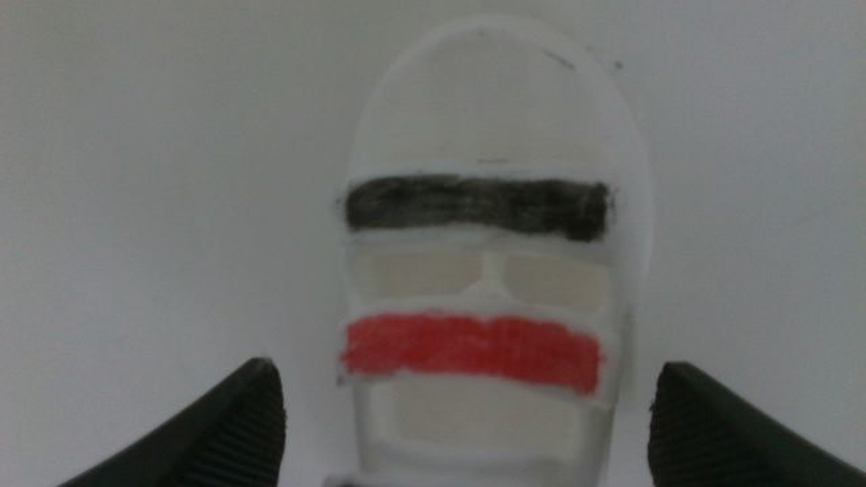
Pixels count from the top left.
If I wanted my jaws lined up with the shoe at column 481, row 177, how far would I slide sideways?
right 0.003 m
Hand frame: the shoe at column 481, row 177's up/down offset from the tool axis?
up 0.040 m
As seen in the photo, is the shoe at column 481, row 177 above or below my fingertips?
above
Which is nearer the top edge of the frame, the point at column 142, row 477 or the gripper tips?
the gripper tips
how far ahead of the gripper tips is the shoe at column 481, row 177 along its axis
about 0.020 m
